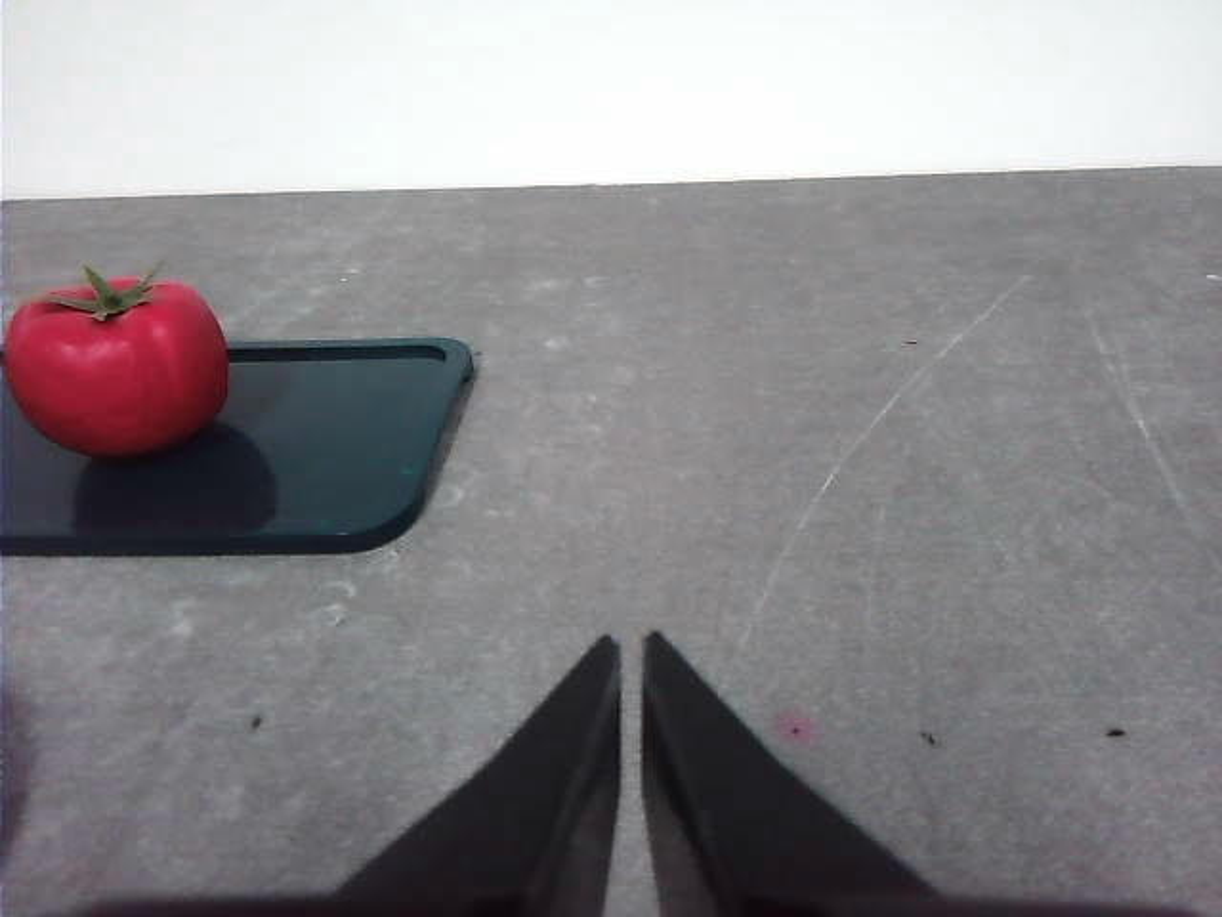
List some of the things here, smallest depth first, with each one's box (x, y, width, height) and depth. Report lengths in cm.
1. red tomato: [4, 267, 225, 190]; 33.5 cm
2. dark green tray: [0, 338, 474, 218]; 37.3 cm

